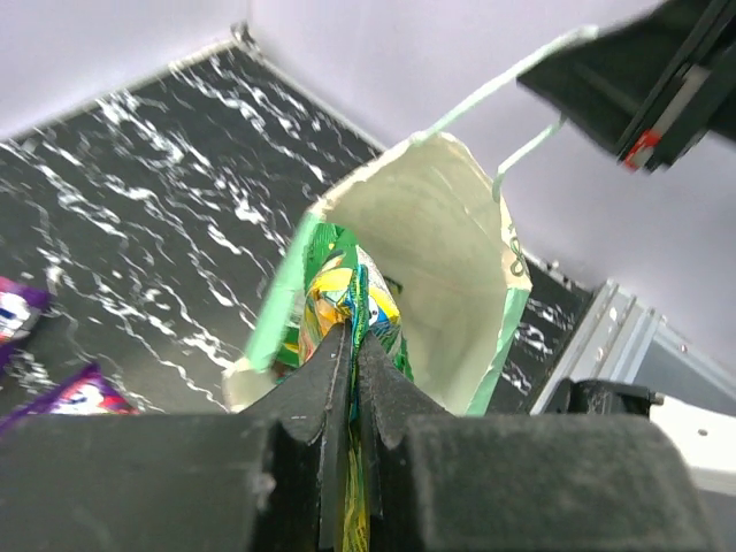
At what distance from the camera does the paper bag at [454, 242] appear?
Depth: 32.3 cm.
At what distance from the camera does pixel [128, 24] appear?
Depth: 63.2 cm.
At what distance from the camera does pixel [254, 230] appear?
Depth: 57.7 cm.
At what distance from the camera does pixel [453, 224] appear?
Depth: 31.3 cm.
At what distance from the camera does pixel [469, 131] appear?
Depth: 63.4 cm.
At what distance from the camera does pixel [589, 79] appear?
Depth: 22.8 cm.
